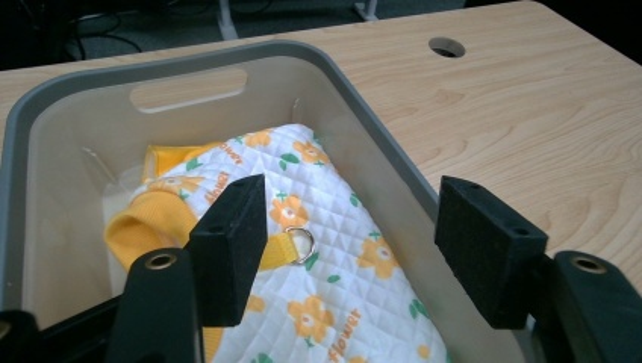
depth to the bin at (379, 142) = 20.2 cm
depth to the point at (303, 17) = 162.8 cm
depth to the point at (432, 59) = 40.8 cm
depth to the point at (426, 15) = 47.4 cm
